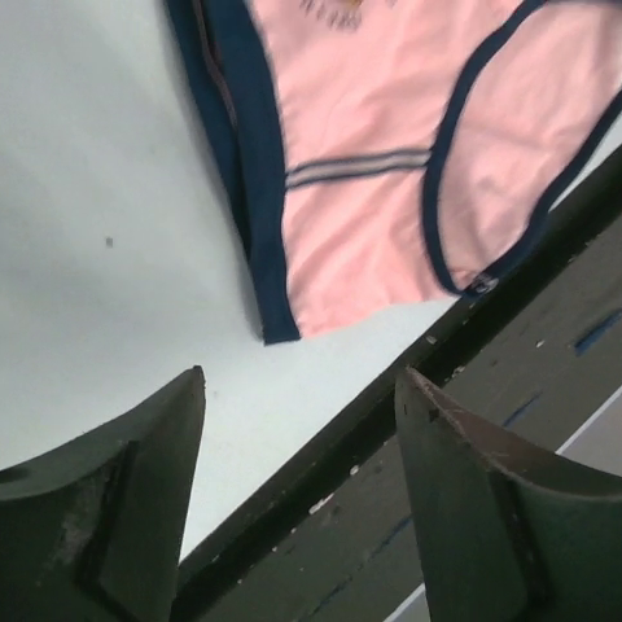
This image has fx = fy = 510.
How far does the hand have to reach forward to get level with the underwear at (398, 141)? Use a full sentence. The approach depth from the fingertips to the underwear at (398, 141) is about 10.6 cm.
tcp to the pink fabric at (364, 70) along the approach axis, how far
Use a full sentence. Along where the gripper points, the separation between its tips and the pink fabric at (364, 70) is 11.2 cm.
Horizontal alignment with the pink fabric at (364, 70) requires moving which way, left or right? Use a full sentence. Measured against the claw, the pink fabric at (364, 70) lies right.
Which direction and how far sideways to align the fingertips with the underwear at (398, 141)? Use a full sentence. Measured sideways from the fingers, the position of the underwear at (398, 141) is 4.1 cm right.
